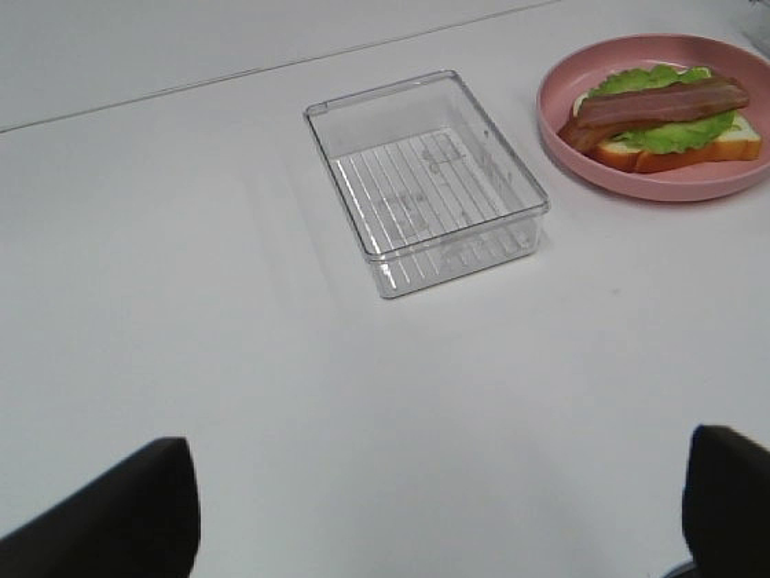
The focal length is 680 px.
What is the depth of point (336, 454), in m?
0.398
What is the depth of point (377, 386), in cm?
42.8
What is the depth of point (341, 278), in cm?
49.1
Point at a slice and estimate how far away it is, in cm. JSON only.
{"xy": [737, 143], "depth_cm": 53.1}
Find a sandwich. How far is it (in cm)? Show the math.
Pixel: (662, 117)
Edge pixels: (559, 131), (743, 107)
Apparent size = sqrt((743 - 559)^2 + (131 - 107)^2) = 186 px
True size ≈ 14.6 cm
Depth = focal length * true size / apparent size = 680 * 14.6 / 186 = 53.4 cm
